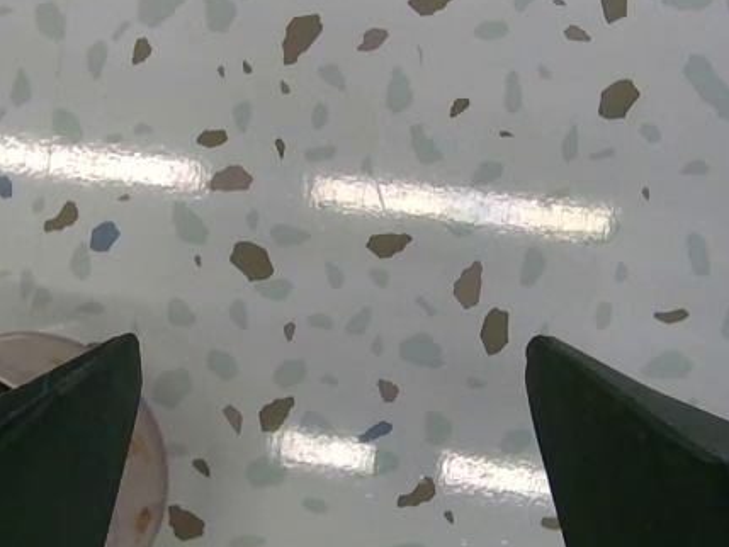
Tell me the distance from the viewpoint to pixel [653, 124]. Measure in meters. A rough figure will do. 0.29 meters
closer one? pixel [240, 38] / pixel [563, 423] pixel [563, 423]
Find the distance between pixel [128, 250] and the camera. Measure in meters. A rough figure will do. 0.30 meters
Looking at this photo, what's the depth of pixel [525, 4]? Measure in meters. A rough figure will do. 0.29 meters
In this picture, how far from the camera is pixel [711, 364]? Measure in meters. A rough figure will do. 0.29 meters
